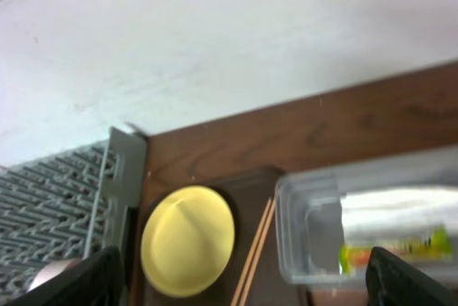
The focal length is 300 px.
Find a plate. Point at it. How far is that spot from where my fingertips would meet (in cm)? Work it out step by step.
Where the fingertips would meet: at (240, 272), depth ~ 9.5 cm
Plate: at (187, 234), depth ~ 53.3 cm
Ahead = object depth - fingertip depth = 53.3 - 9.5 = 43.8 cm
Right of the fingertips ~ -9.6 cm
Down from the fingertips ~ 9.2 cm
Distance = sqrt(ahead**2 + right**2 + down**2) = sqrt(43.8**2 + (-9.6)**2 + 9.2**2) = 45.8 cm
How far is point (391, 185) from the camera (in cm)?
41.9
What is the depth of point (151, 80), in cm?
51.5
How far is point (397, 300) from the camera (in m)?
0.090
